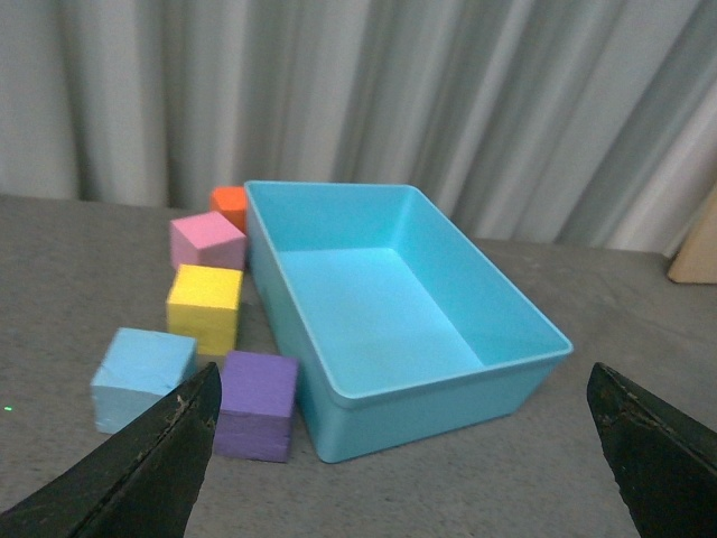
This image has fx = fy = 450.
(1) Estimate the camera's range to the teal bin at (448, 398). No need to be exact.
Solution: 36 centimeters
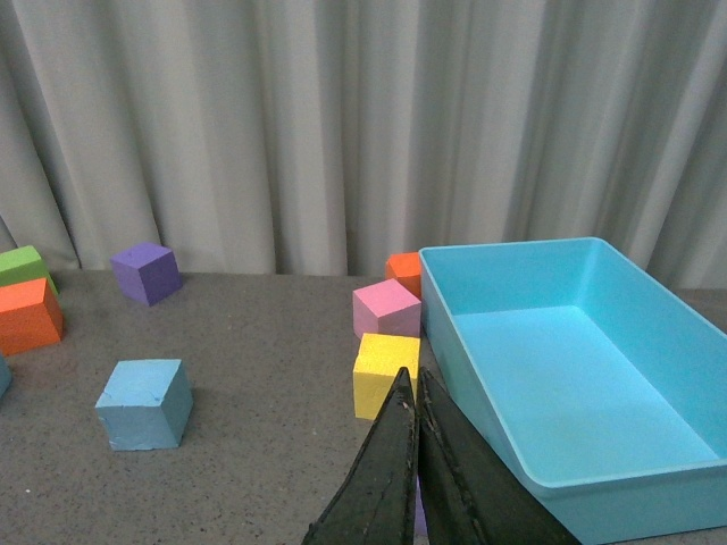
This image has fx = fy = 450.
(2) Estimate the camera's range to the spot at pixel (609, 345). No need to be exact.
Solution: 54 centimeters
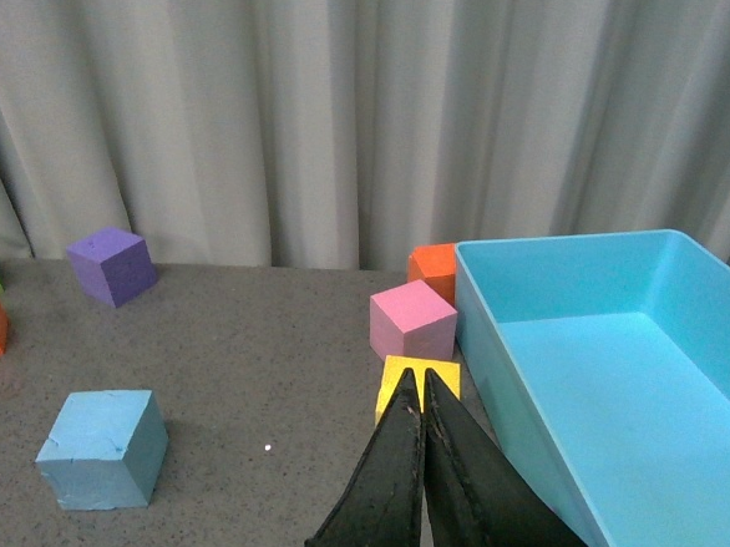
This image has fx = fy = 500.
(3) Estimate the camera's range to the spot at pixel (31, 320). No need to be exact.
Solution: 54 centimeters
